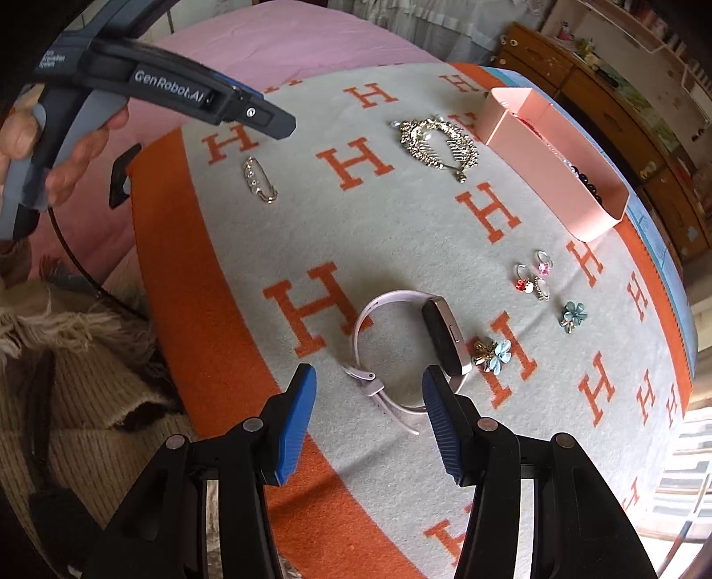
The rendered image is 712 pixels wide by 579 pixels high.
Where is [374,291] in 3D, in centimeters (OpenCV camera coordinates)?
(0.3, -0.9, 16.1)

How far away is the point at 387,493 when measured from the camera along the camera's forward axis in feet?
0.42

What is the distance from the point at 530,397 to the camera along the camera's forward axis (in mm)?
152

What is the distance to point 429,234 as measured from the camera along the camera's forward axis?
0.18 meters

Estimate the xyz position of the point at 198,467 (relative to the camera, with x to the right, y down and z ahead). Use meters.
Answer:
(-0.046, 0.044, 0.055)

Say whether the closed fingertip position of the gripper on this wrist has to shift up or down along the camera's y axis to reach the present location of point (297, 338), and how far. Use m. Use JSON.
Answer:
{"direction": "up", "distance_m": 0.019}

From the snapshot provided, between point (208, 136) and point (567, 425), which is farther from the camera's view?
point (208, 136)

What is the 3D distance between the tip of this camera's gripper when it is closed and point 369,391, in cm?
1.2

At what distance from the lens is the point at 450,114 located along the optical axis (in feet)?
0.75

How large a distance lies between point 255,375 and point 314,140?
0.18 meters

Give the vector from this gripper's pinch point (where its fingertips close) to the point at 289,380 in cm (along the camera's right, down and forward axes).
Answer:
(-4.4, 0.3, 1.1)

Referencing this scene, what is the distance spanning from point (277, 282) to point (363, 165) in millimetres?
111

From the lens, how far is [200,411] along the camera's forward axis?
0.13 m

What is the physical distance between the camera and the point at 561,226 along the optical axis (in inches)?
7.93

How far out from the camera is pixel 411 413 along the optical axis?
13.7 cm

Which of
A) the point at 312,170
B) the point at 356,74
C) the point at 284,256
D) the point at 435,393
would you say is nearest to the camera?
the point at 435,393

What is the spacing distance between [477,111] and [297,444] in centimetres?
35.4

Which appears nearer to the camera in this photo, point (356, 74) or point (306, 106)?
point (306, 106)

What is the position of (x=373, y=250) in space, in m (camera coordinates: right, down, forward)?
(0.003, -0.035, 0.168)

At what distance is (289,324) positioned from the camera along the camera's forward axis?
0.490 ft

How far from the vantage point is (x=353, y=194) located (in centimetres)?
18.0

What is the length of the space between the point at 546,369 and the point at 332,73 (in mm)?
372

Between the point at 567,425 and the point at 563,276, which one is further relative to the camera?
the point at 563,276

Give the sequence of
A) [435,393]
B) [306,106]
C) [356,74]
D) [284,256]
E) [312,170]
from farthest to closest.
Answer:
[356,74] > [306,106] > [312,170] > [284,256] > [435,393]

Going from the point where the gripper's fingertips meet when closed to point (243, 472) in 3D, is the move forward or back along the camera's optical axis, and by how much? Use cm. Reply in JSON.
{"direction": "back", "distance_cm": 7.5}

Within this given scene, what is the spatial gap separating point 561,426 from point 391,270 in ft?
0.55

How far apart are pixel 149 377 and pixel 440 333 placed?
18.0 cm
